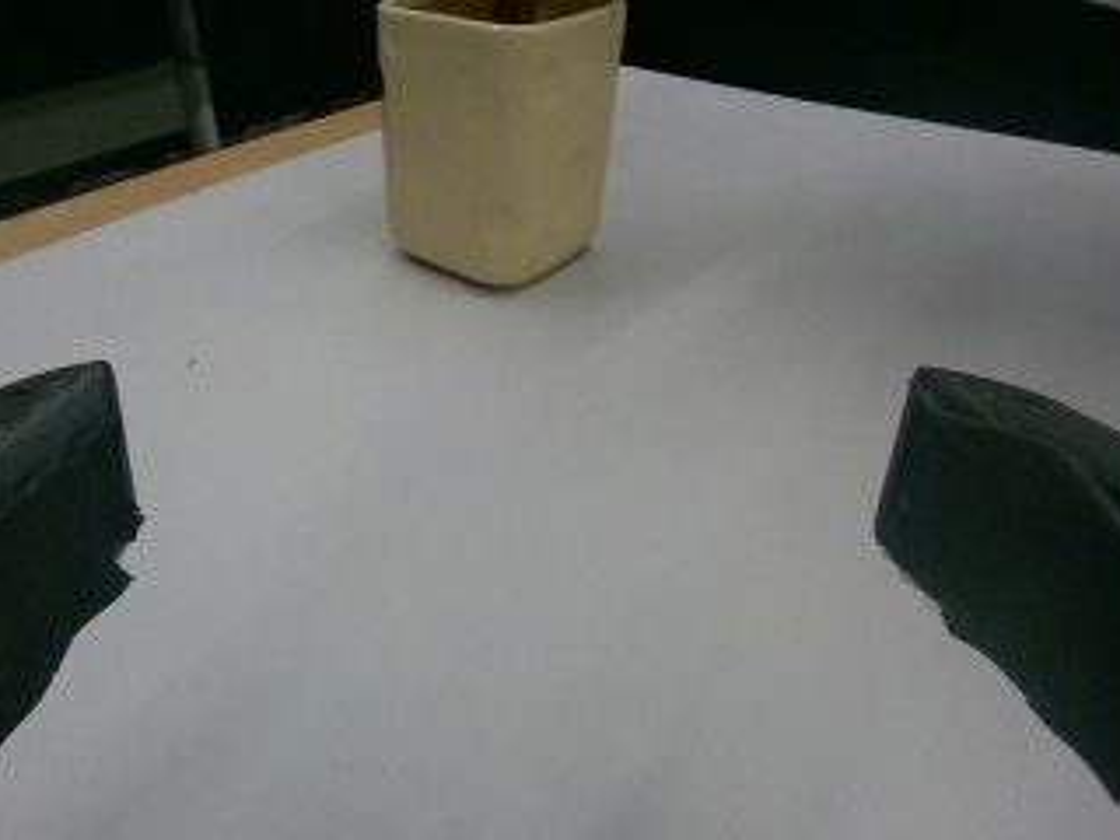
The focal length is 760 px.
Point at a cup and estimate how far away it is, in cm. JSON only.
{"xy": [502, 141], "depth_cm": 29.8}
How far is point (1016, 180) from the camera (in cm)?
45.3
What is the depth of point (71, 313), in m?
0.33
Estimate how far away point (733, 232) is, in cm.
39.4
